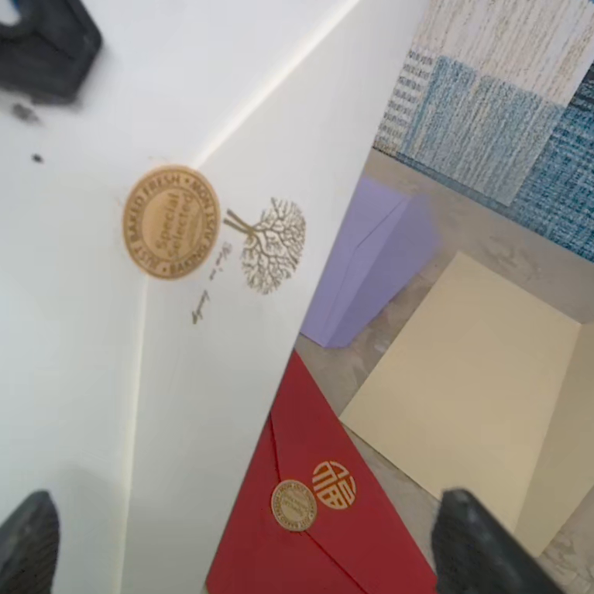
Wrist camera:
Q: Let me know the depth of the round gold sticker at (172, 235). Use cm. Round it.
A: 13 centimetres
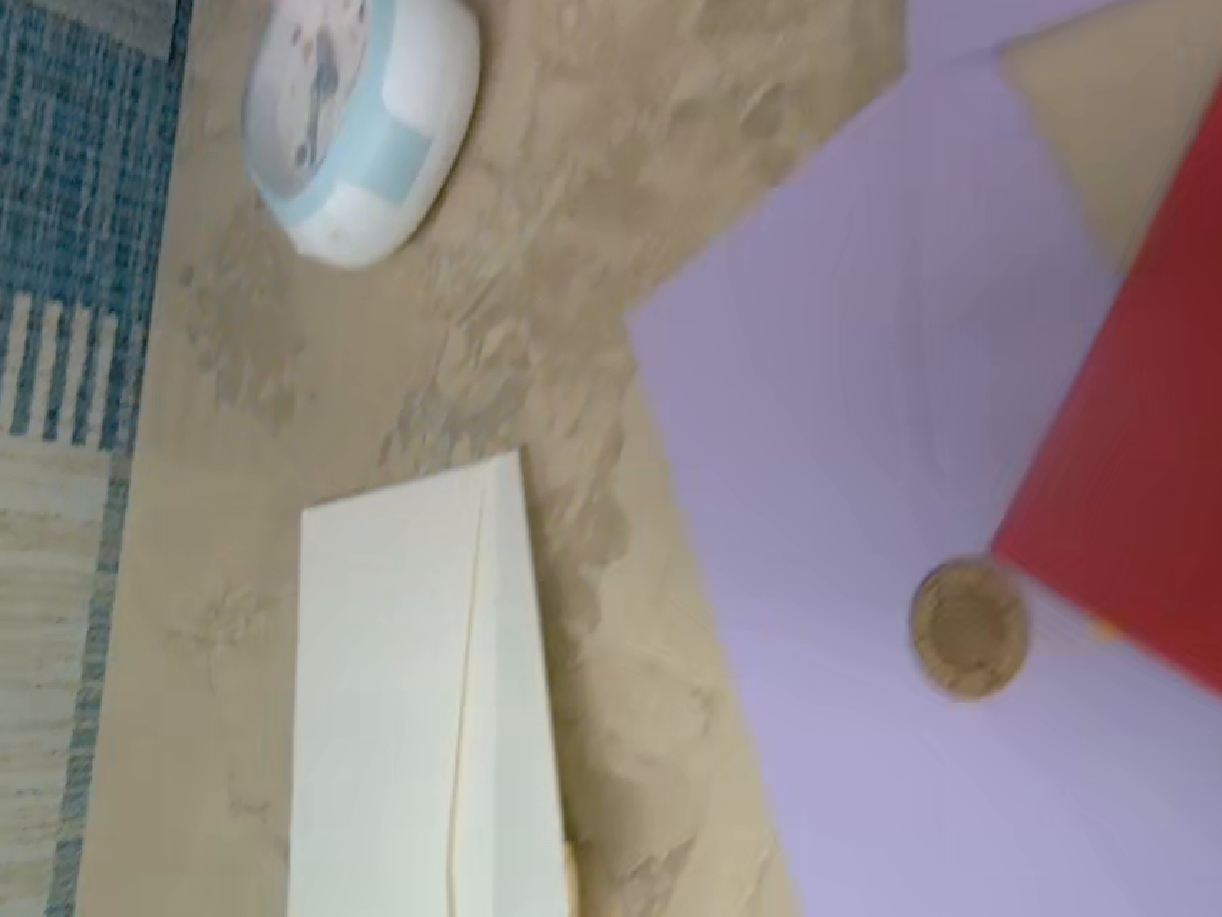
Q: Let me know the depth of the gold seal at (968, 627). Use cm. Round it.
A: 19 centimetres
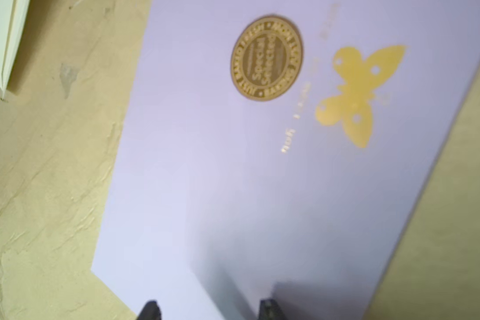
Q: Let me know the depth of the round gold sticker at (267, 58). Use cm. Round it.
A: 10 centimetres
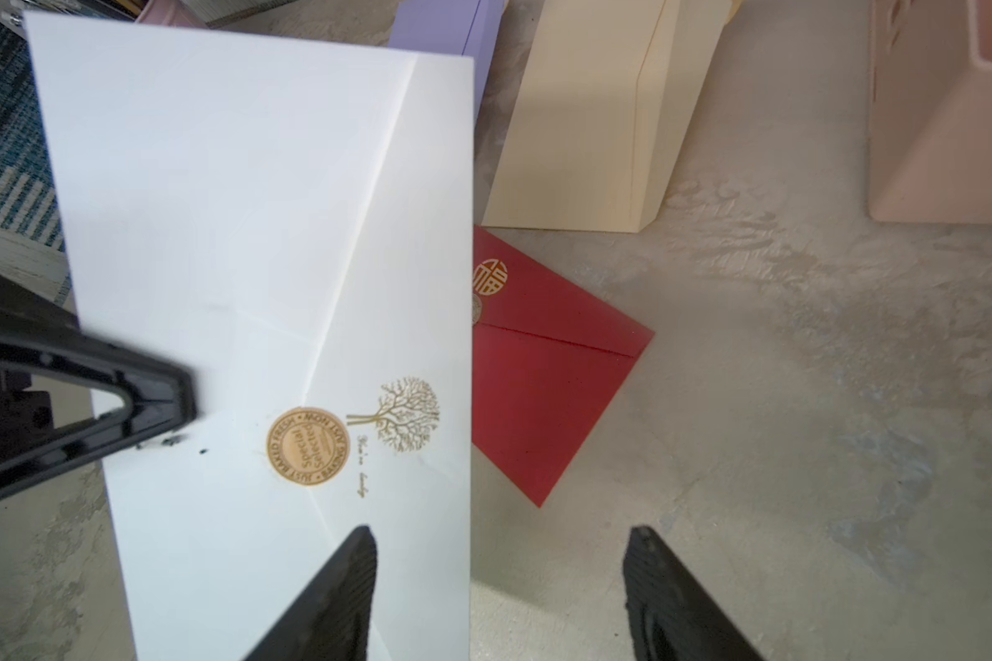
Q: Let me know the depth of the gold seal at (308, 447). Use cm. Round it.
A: 15 centimetres
